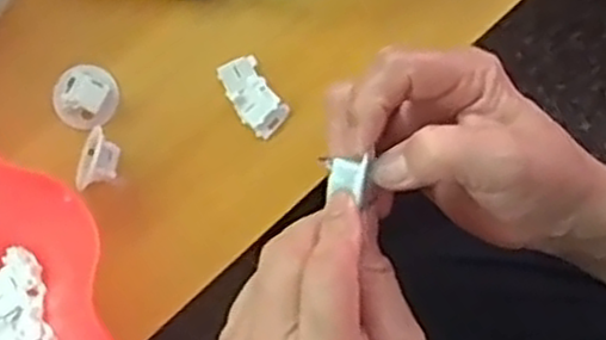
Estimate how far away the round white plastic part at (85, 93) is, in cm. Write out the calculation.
Opposite edges: (51, 97), (120, 97)
Real size ≈ 3.4 cm
Size in the image = 120 − 51 = 69 px
Focal length ≈ 860 px
Distance = focal length × real size ÷ size in the image = 860 × 3.4 ÷ 69 = 42.4 cm
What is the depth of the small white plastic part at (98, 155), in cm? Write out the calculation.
Opposite edges: (94, 127), (85, 190)
Real size ≈ 3.2 cm
Size in the image = √((94 − 85)² + (190 − 127)²) = 64 px
Distance = focal length × real size ÷ size in the image = 860 × 3.2 ÷ 64 = 43.0 cm
